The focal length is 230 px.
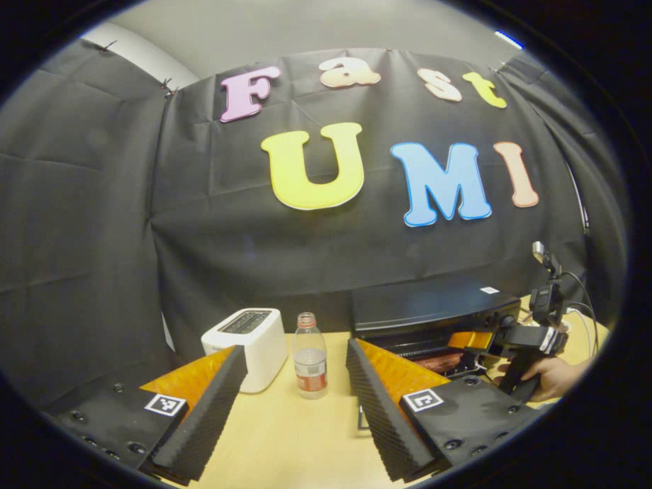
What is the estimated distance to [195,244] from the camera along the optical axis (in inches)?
26.23

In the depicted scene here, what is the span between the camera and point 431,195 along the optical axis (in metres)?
0.67

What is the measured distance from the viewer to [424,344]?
0.34 m

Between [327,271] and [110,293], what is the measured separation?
2.232 feet

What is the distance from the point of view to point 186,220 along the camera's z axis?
0.66 metres

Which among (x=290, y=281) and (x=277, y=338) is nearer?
(x=277, y=338)

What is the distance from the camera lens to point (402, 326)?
321mm

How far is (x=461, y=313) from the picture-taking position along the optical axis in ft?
1.04

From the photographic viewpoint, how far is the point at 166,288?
0.66 m

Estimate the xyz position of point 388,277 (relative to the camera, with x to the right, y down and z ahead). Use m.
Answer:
(0.196, 0.114, 0.676)

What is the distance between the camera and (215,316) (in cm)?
68.9

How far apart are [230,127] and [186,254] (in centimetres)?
58.4

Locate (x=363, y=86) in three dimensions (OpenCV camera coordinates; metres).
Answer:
(0.187, -0.720, 0.703)

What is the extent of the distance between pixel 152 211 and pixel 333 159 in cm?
68.8

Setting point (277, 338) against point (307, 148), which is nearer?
point (277, 338)

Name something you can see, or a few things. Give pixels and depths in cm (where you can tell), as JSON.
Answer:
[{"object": "white toaster", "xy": [246, 337], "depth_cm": 37.2}, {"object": "table", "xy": [289, 446]}, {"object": "bottle", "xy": [310, 354], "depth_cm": 33.5}]

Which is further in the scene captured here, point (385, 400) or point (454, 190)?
point (454, 190)

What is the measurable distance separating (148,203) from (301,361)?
2.609 ft
